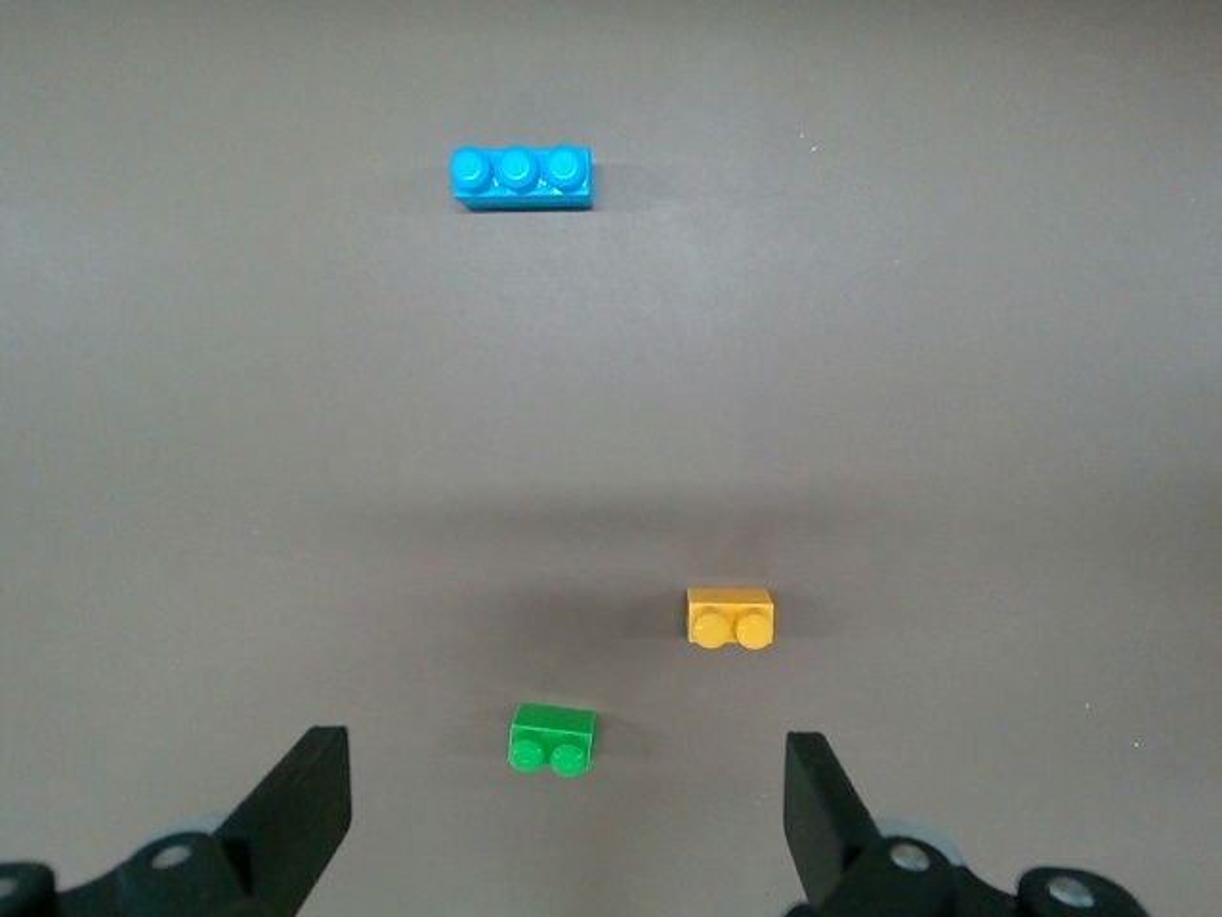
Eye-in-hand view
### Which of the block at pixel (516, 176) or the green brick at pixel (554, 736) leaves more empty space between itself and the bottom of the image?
the block

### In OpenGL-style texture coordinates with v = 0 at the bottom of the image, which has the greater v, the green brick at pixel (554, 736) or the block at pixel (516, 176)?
the block

